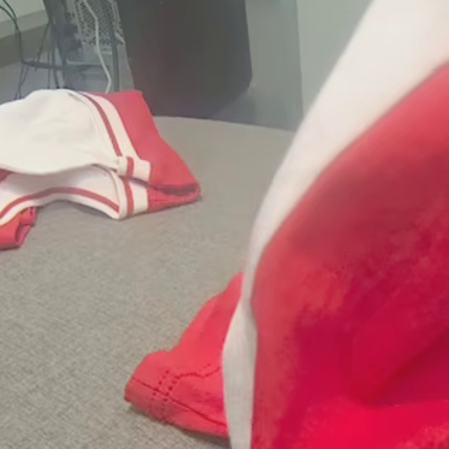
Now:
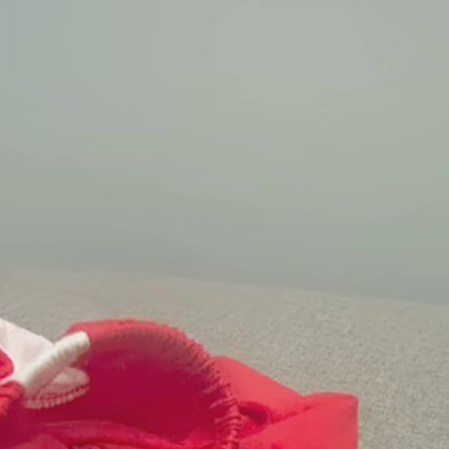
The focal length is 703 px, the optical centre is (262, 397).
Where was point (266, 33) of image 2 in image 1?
out of view
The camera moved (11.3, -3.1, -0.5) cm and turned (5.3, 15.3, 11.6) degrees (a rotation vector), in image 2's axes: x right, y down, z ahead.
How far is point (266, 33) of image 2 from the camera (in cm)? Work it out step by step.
In image 1: out of view, so can't triangulate
Estimated depth ≈ 58.2 cm
